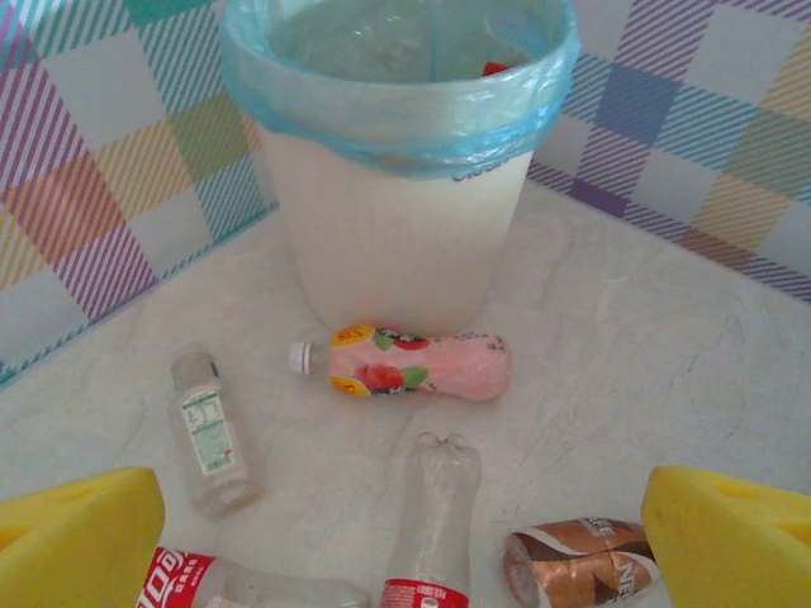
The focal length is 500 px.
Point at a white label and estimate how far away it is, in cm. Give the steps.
Location: (204, 417)
Endpoints: (192, 438), (226, 427)
Apparent span = sqrt((226 - 192)^2 + (438 - 427)^2) = 36 px
Real span: about 2.9 cm
Depth = focal length * real span / apparent span = 500 * 2.9 / 36 = 40.3 cm
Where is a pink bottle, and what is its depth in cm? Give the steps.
Location: (368, 360)
Endpoints: (290, 357), (510, 367)
Apparent span = sqrt((510 - 290)^2 + (367 - 357)^2) = 220 px
Real span: about 20.5 cm
Depth = focal length * real span / apparent span = 500 * 20.5 / 220 = 46.6 cm
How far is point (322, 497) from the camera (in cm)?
43.1
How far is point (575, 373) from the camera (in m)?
0.517
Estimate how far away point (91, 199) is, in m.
0.504
